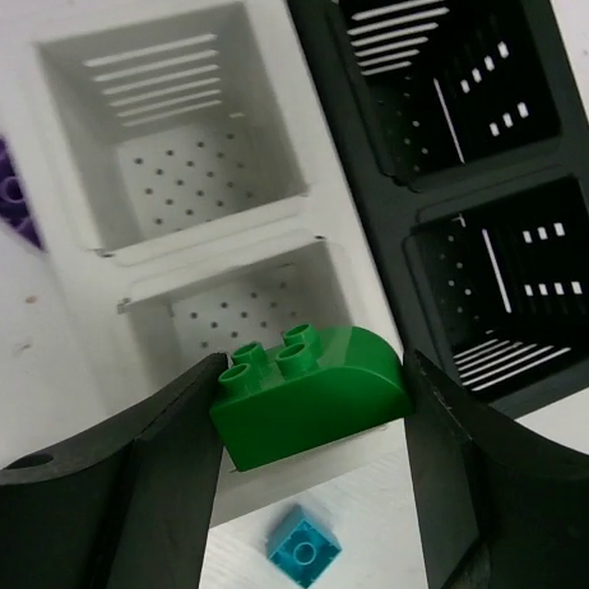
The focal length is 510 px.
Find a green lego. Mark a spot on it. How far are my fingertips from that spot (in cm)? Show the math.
Where the fingertips would meet: at (316, 363), depth ≈ 14.9 cm
Green lego: at (319, 403), depth ≈ 12.1 cm
Ahead = object depth - fingertip depth = 12.1 - 14.9 = -2.8 cm
Right of the fingertips ≈ 0.2 cm
Down from the fingertips ≈ 0.6 cm
Straight-line distance = √(ahead² + right² + down²) = √((-2.8)² + 0.2² + 0.6²) = 2.9 cm
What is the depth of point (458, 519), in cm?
8.3
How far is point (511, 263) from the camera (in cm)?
27.7
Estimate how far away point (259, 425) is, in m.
0.12
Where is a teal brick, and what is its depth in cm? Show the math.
Pixel: (300, 550)
Opposite edges: (276, 526), (326, 569)
Size in the image = √((326 - 276)² + (569 - 526)²) = 66 px
Actual size ≈ 3.8 cm
Depth = focal length · actual size / size in the image = 510 · 3.8 / 66 = 29.4 cm
